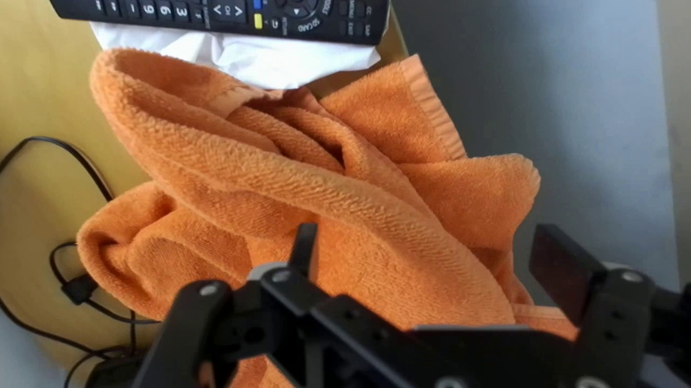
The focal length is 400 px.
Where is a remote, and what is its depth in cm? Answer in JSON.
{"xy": [327, 20], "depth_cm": 23.3}
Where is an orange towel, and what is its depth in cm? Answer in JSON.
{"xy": [265, 160], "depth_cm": 17.2}
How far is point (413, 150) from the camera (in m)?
0.264
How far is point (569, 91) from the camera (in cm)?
47.9
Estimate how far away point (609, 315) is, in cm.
9.1
